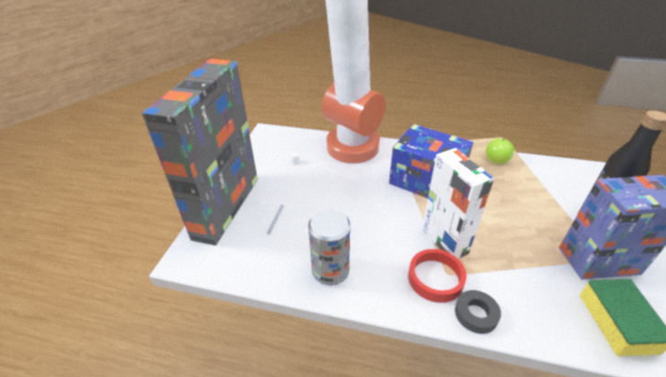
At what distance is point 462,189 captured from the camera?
0.59 m

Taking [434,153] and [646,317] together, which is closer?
[646,317]

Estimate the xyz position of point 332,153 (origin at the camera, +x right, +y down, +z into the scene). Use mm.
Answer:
(-2, -84, 905)

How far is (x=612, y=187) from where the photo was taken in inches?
22.91

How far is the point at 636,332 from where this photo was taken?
54.0cm

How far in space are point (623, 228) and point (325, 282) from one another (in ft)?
1.49

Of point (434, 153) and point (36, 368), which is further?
point (36, 368)

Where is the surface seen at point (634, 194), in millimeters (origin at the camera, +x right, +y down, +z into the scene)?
(440, 9, 569)

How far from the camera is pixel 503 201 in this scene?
0.80 meters

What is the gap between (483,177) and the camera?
578mm

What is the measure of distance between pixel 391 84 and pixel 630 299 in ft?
7.96

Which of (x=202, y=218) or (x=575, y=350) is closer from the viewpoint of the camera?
(x=575, y=350)

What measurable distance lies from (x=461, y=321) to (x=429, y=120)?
1999 millimetres

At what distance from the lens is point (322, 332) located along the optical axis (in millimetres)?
1369

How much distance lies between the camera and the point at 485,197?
1.969 ft

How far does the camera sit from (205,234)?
2.295ft

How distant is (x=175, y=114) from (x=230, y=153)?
0.18 meters
